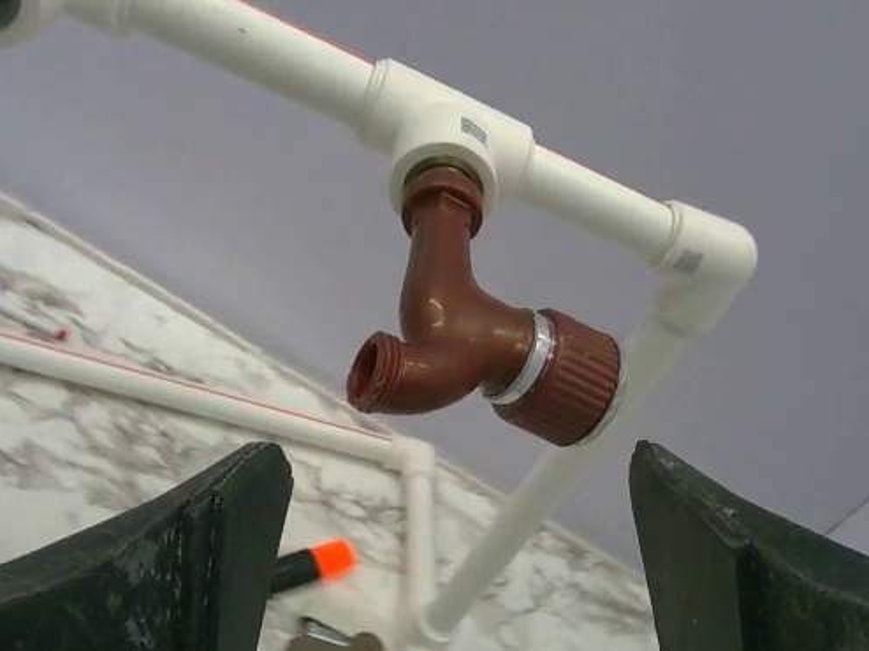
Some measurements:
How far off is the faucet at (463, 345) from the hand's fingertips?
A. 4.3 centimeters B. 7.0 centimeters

A. 4.3 centimeters

